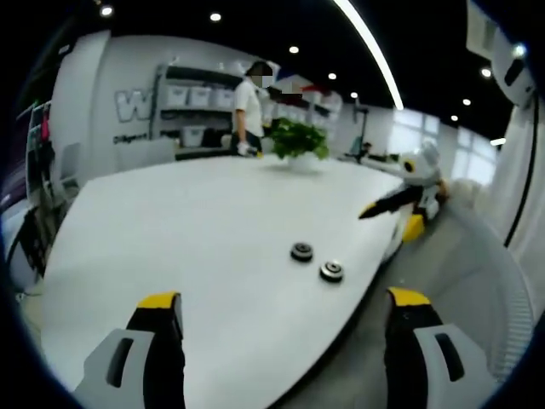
quick q: the surface at (318, 204) farther from cam than the surface at (240, 313)?
yep
The surface at (341, 303) or the surface at (259, 207), which one's closer?
Looks like the surface at (341, 303).
what is distance of the surface at (409, 310) to the camera
[mm]
About 68 millimeters.
What distance separates the surface at (409, 310) from the surface at (259, 207)? [mm]
About 465 millimeters.
Of the surface at (334, 191) and the surface at (373, 129), which sits deeper in the scene?
The surface at (373, 129) is further.
